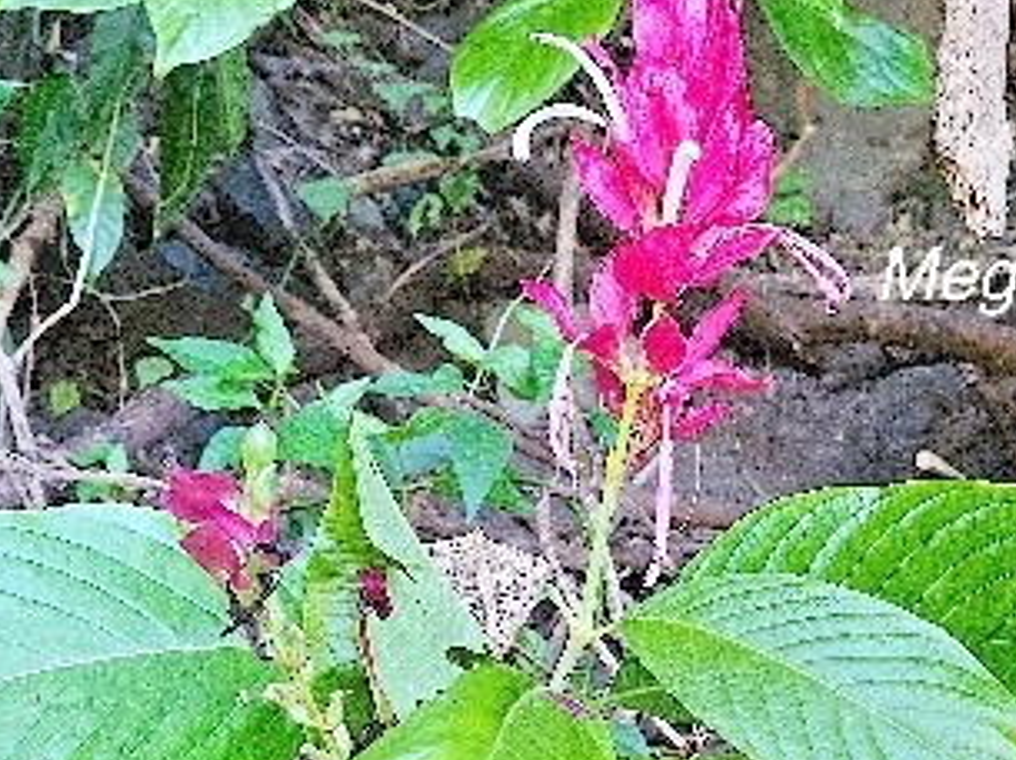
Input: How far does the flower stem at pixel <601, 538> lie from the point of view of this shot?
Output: 63.1 cm
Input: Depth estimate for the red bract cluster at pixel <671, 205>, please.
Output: 63.0 cm
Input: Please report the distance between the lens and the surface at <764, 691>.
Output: 61.1 cm
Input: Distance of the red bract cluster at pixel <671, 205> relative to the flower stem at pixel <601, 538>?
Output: 8.9 cm
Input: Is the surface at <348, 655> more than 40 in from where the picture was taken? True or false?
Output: false
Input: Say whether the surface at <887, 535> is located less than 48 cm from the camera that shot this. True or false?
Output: false
